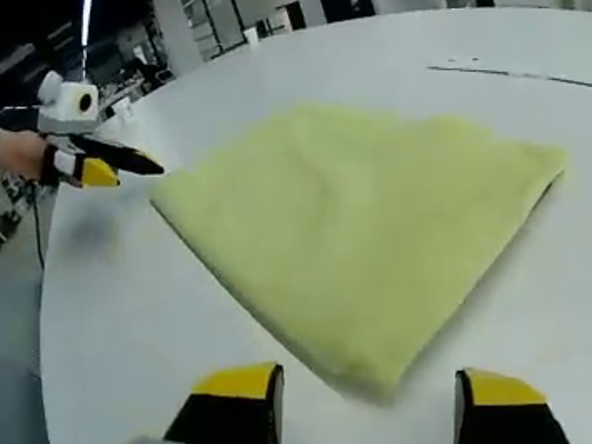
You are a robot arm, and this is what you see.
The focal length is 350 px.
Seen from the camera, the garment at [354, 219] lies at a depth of 8.3 in.
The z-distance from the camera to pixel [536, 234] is 6.0 in.
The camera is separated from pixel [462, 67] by 15.2 in.
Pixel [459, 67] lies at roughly 15.3 in from the camera.
